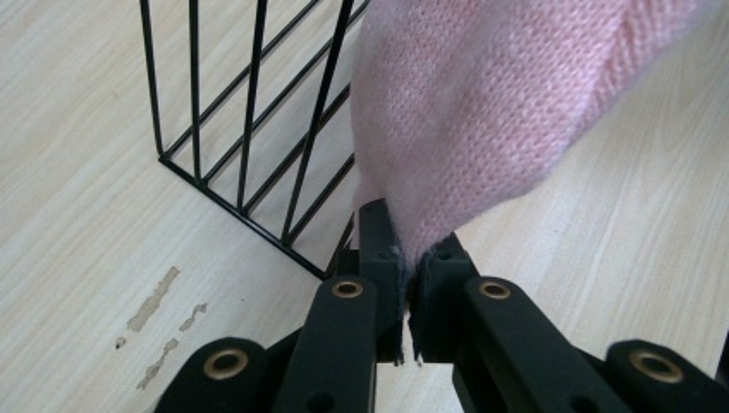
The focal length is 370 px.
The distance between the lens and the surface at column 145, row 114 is 243 mm.
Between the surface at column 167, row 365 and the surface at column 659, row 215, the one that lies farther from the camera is the surface at column 659, row 215.
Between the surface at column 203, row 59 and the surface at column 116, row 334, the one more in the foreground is the surface at column 116, row 334.
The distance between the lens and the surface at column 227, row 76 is 255 mm.
